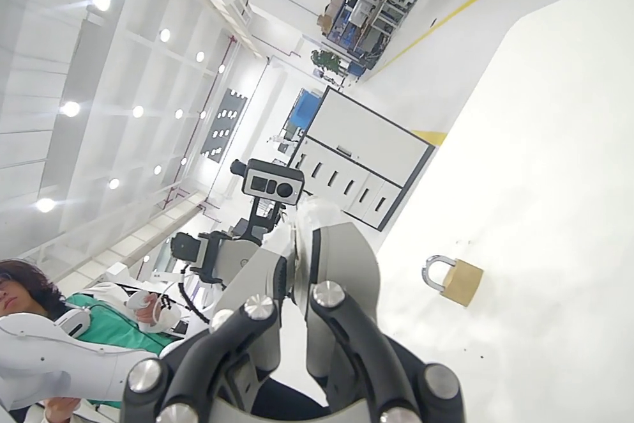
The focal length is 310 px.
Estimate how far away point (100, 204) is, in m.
5.141
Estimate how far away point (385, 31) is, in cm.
519.9
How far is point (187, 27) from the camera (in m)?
5.097
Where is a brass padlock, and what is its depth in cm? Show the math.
Pixel: (461, 281)
Endpoints: (442, 295), (459, 259)
Size in pixels = sqrt((459 - 442)^2 + (295 - 259)^2) = 40 px
Physical size ≈ 4.4 cm
Depth = focal length * physical size / size in pixels = 310 * 4.4 / 40 = 34.1 cm
